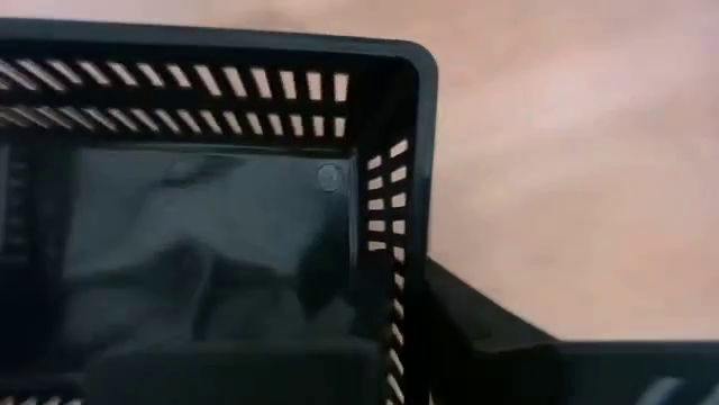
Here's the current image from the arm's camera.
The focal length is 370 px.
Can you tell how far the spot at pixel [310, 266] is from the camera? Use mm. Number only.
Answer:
142
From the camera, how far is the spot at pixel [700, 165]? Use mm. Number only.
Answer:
156
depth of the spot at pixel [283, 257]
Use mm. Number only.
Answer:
141
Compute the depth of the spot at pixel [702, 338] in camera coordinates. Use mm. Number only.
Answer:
153
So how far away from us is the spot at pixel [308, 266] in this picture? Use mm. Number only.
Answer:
142
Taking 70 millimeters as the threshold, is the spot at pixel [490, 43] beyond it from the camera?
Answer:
yes
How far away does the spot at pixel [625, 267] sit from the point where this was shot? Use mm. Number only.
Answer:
151
